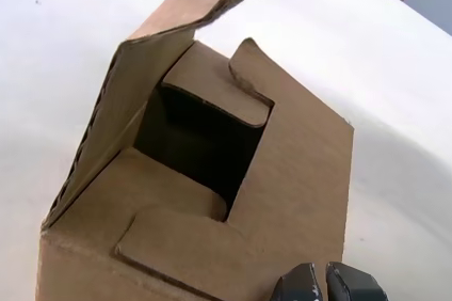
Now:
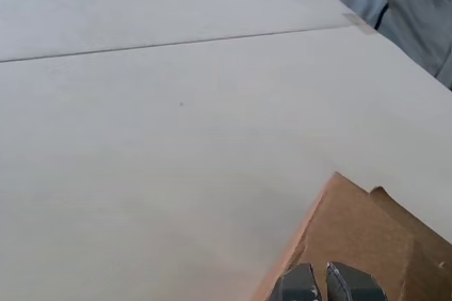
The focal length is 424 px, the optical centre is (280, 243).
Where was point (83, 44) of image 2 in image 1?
out of view
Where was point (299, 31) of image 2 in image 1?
out of view
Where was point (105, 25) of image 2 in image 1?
out of view
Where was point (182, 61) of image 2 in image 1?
out of view
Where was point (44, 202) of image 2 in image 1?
out of view
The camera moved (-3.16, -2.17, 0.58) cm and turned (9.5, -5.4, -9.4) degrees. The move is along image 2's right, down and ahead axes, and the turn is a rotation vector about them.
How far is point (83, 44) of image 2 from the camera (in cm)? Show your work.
In image 1: out of view, so can't triangulate
Depth by eye ≈ 23.9 cm
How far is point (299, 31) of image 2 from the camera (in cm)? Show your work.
In image 1: out of view, so can't triangulate
Depth by eye ≈ 41.7 cm
